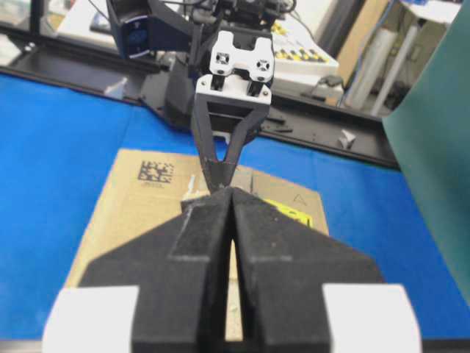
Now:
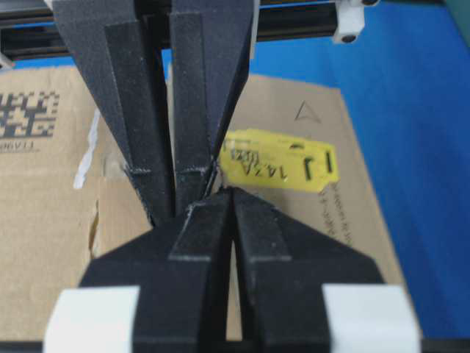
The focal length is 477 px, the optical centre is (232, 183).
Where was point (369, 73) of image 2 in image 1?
[343, 205]
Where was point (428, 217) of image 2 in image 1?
hidden
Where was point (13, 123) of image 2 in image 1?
[151, 174]
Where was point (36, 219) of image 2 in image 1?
[162, 215]
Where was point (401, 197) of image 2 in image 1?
hidden
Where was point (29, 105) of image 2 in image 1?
[158, 168]
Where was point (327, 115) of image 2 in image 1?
[310, 202]
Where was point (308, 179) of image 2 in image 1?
hidden
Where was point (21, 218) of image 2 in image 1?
[155, 213]
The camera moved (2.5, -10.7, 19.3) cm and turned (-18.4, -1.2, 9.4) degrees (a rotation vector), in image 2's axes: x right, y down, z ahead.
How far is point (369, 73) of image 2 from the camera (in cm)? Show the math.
Match in image 1: (343, 205)
Lens distortion: small
Without the rotation = (343, 205) rotated by (18.4, 1.2, -9.4) degrees = (348, 28)
Shift in y = 28 - 73 = -45 px
Pixels from centre = 28 - 183 = -155 px
Depth = (focal length · move down - pixels from centre · move ahead) / shift = (477 · (-10.7) - (-155) · 19.3) / (-45) = (-5103.9 - (-2991.5)) / (-45) = -2112.4 / (-45) = 46.9 cm
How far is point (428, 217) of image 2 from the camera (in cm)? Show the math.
Match in image 1: hidden, so can't triangulate
Depth by eye ≈ 37.1 cm
